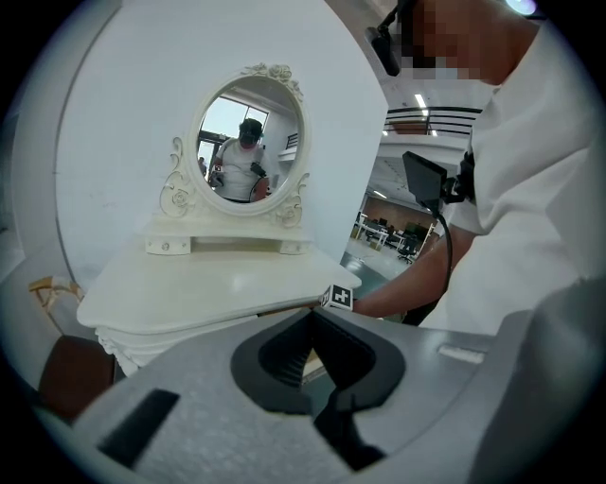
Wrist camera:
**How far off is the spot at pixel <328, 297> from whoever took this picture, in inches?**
13.3

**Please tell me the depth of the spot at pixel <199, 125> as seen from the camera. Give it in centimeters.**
38.9

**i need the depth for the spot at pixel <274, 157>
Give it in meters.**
0.659

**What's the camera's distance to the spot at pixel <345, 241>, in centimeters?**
128.9

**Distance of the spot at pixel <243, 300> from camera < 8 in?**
No

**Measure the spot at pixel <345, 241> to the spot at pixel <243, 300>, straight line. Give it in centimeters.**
107.3

